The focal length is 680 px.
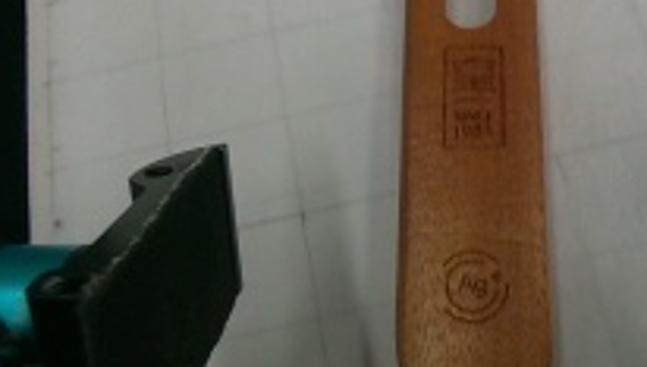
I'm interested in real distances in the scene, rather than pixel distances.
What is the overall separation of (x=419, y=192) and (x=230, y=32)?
0.054 m

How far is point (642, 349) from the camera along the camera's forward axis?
105mm

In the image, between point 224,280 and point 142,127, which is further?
point 142,127

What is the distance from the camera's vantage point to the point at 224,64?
0.139 meters

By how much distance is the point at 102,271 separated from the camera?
72 mm

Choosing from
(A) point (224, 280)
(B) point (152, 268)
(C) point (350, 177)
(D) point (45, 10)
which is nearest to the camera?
(B) point (152, 268)

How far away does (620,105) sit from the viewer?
0.118 m

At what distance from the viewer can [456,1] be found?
0.132m

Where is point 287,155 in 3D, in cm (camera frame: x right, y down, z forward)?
(-0.6, -0.5, 13.0)

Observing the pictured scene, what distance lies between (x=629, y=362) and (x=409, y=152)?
1.97 inches

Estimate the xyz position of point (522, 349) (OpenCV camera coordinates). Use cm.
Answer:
(3.1, 2.6, 10.5)

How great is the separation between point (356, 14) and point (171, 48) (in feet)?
0.125

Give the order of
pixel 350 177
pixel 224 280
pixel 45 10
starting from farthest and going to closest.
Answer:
pixel 45 10 → pixel 350 177 → pixel 224 280

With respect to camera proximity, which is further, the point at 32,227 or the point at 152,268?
the point at 32,227

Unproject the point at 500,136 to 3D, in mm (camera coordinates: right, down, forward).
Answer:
(31, -8, 115)

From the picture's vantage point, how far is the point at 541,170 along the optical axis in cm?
11.3

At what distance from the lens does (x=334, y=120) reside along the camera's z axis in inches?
5.10

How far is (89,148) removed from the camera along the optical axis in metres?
0.139

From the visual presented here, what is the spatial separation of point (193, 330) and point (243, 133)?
0.170ft

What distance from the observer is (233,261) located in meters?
0.113

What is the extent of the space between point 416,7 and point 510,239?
0.048 m

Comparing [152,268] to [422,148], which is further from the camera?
[422,148]
